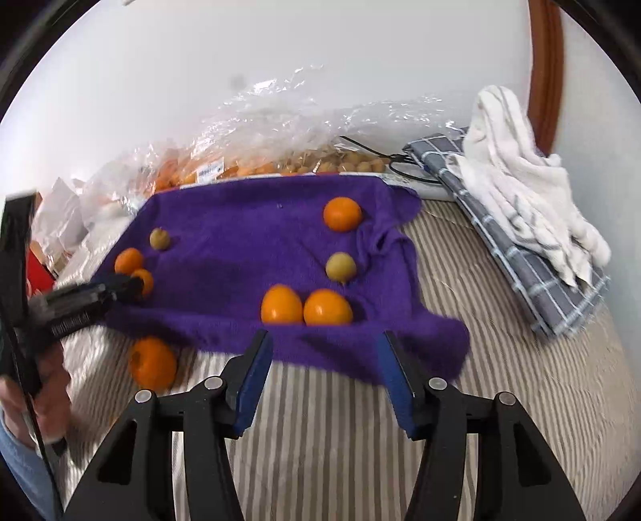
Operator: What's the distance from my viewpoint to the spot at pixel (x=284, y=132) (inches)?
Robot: around 13.0 inches
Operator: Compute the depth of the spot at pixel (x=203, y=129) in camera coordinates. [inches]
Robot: around 13.9 inches
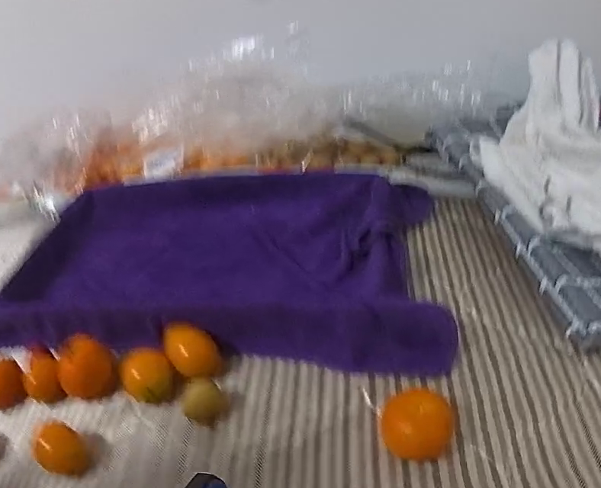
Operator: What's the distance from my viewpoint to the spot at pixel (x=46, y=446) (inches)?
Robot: around 9.0 inches
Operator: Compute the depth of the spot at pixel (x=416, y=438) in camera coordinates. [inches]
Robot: around 8.3 inches
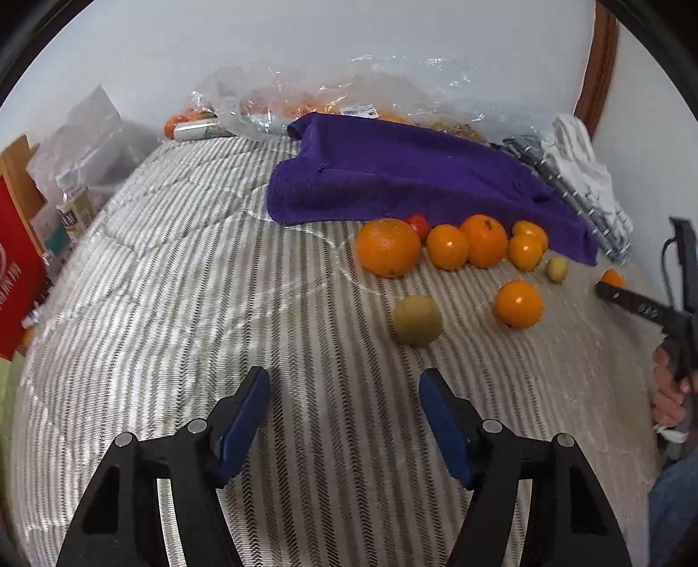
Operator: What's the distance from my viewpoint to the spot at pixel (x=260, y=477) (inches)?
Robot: around 3.4 inches
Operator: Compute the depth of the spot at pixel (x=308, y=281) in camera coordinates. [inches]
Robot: around 6.5 inches
